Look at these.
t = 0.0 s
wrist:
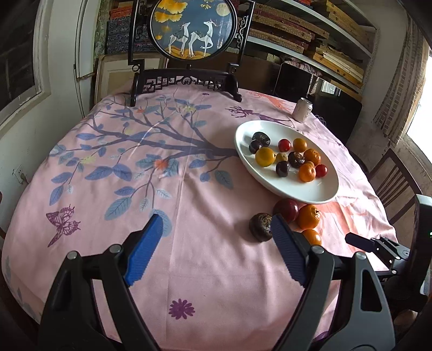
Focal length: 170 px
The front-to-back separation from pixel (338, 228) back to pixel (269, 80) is 87 centimetres.
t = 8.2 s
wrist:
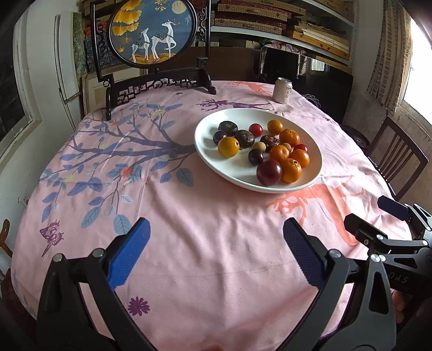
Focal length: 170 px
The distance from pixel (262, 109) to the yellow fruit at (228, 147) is 27 centimetres.
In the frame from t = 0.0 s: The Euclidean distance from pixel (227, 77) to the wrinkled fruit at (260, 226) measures 56 centimetres.
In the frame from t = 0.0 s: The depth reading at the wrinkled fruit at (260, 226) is 20 centimetres.
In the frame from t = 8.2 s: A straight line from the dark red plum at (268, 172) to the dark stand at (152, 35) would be 53 centimetres long.
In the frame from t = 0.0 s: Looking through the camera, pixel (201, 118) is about 41 centimetres away.
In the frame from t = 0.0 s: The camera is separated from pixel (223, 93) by 60 centimetres.
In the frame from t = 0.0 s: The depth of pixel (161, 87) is 49 centimetres.
